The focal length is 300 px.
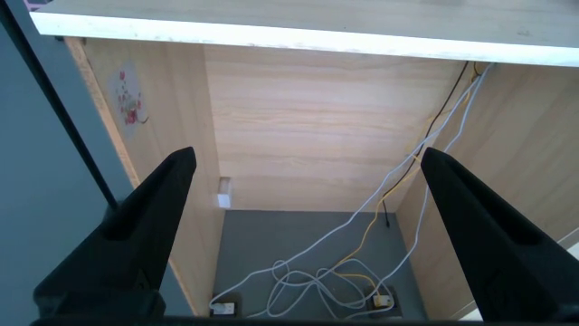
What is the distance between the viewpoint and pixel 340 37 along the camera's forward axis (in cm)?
24.3

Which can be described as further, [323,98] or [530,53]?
[323,98]

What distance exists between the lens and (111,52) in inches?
12.26

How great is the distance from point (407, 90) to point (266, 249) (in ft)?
2.187

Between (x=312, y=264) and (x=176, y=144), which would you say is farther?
(x=312, y=264)

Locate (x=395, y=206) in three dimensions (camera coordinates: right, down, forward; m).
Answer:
(0.394, 0.127, 1.141)

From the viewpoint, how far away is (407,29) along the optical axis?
0.253 metres

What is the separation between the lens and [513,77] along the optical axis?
66.9cm

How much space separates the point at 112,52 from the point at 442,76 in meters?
0.746

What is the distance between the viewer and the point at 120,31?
0.815 feet

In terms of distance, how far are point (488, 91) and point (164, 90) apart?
0.723 meters

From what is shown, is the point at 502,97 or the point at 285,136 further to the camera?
the point at 285,136

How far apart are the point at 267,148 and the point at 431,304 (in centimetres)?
69.9

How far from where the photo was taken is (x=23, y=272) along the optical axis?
1098mm

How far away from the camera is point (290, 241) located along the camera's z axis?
1071 mm

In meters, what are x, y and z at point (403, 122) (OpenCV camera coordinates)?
(0.328, -0.142, 0.878)

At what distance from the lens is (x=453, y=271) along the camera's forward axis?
0.854m
